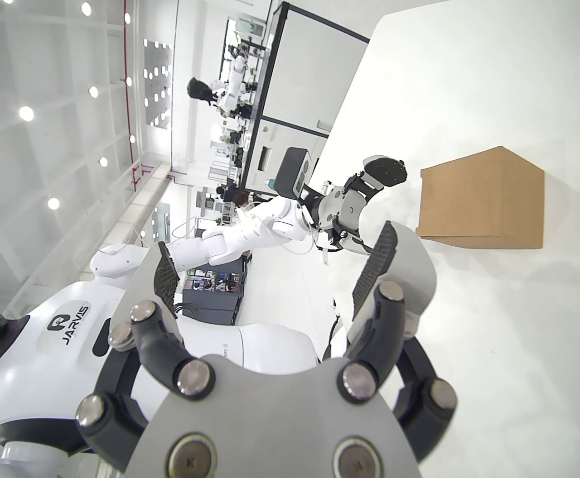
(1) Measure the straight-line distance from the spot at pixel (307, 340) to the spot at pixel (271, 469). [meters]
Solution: 0.57
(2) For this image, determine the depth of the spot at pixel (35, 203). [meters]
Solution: 3.67
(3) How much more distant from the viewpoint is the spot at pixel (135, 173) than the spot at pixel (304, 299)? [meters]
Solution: 3.64
